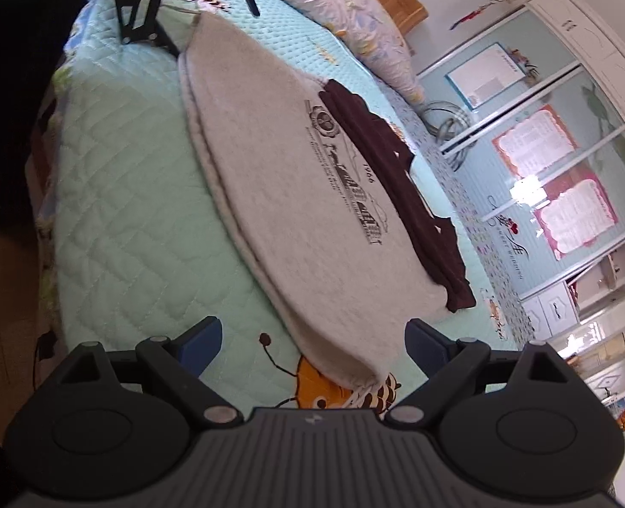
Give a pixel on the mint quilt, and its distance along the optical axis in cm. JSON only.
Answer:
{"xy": [114, 190], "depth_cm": 15.2}

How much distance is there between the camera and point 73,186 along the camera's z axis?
0.13m

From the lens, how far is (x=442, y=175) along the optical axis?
1.14 m

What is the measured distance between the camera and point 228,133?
243 mm

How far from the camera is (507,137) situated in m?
2.06

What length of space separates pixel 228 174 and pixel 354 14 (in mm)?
1167

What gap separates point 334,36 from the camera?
101.4cm

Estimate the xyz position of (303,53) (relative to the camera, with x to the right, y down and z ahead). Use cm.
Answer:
(-2.0, -43.9, 59.8)

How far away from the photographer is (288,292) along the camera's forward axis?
0.20 metres

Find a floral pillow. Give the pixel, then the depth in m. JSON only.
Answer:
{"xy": [357, 24], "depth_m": 1.003}

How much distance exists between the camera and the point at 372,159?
18.97 inches

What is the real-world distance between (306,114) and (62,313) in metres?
0.35

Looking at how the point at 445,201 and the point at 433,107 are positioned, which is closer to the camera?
the point at 445,201

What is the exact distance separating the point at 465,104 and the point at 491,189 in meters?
0.76

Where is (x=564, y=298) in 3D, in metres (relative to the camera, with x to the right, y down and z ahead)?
(1.913, 0.351, 1.846)

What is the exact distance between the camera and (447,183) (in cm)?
112.5

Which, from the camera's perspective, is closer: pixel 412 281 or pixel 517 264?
pixel 412 281

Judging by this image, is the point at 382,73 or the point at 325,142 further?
the point at 382,73

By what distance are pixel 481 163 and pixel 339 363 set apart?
2.55 m
